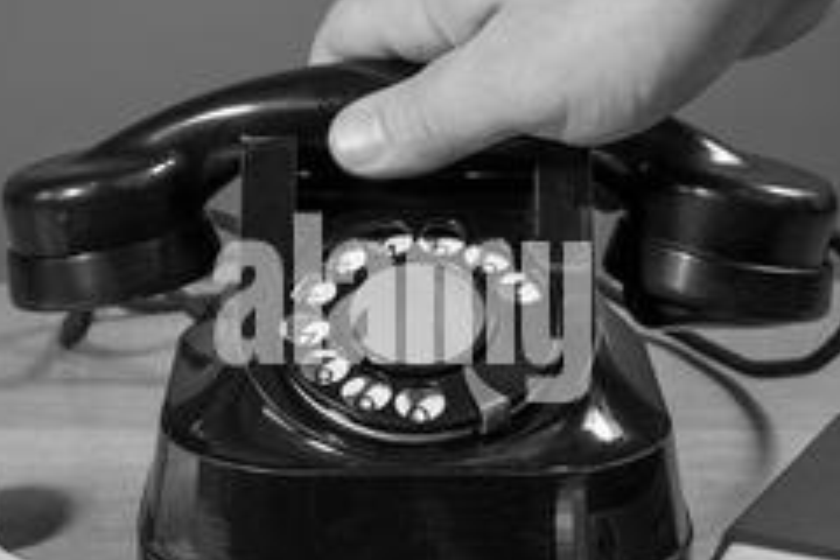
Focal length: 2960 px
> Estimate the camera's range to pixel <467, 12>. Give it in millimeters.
approx. 845 millimeters
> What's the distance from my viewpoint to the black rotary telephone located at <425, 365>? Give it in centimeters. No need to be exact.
approx. 83 centimeters
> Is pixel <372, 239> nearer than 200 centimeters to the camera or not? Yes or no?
yes
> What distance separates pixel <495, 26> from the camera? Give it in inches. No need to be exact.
approx. 32 inches
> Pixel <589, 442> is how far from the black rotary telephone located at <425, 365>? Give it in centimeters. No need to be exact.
approx. 5 centimeters
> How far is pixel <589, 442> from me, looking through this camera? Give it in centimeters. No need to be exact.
approx. 82 centimeters
